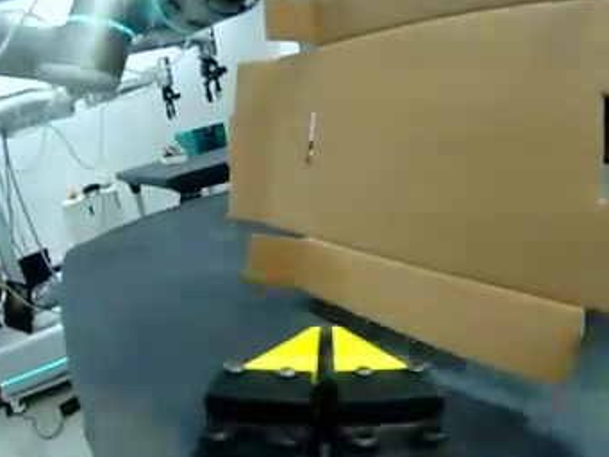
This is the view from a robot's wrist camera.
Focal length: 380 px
the spot at pixel (518, 365) depth from viewpoint: 14cm
the box near (509, 140) distance to camera: 14cm
the spot at pixel (479, 29) depth value: 14cm
distance from camera to the spot at pixel (95, 168): 255cm
front-most of the spot at pixel (36, 375), the spot at pixel (393, 24): the spot at pixel (393, 24)
the spot at pixel (124, 197) observed depth: 260cm
depth to the spot at pixel (345, 106): 22cm
real distance the spot at pixel (124, 197) to the box near (509, 140): 287cm
